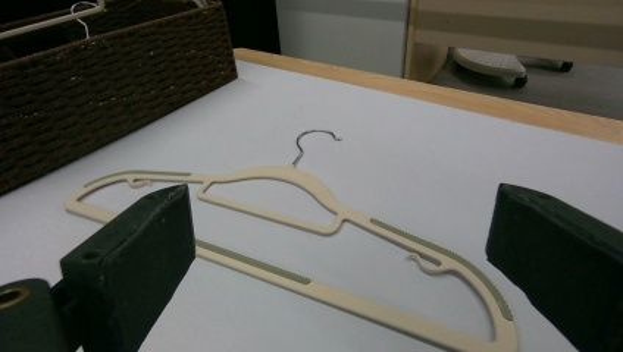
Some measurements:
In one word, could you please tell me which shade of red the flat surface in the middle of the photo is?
White
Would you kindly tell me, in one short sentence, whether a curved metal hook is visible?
Yes, a curved metal hook is visible.
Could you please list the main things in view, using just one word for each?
Hanger, basket, table, gripper
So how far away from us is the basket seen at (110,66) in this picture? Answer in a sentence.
The camera's distance to the basket seen at (110,66) comes out to 0.390 m.
